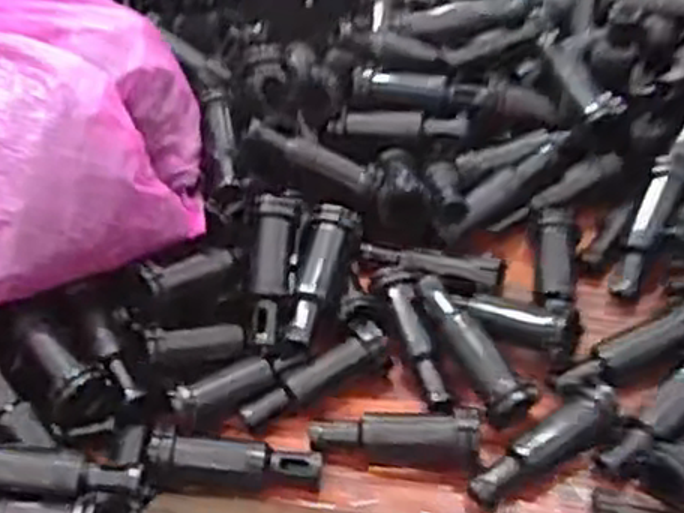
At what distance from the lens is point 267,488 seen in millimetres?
405

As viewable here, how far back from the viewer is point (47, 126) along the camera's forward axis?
39.5cm

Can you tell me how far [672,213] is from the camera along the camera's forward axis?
17.91 inches

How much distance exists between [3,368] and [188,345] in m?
0.07

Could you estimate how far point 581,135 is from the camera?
1.568ft

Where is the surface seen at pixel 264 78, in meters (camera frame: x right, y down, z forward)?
(-0.038, -0.087, 0.480)

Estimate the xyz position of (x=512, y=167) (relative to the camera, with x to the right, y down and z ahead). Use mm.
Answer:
(78, -42, 473)

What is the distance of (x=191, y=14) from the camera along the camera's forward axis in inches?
21.75

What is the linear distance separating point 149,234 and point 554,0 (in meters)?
0.26

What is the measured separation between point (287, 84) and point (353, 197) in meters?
0.07

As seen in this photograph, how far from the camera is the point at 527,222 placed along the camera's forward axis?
476 mm

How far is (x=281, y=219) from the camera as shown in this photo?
44.2cm

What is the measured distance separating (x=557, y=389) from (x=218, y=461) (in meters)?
0.14

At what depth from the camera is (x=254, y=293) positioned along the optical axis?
436mm

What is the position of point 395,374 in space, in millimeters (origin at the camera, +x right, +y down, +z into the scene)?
(22, 49, 444)

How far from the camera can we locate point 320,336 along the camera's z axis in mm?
429
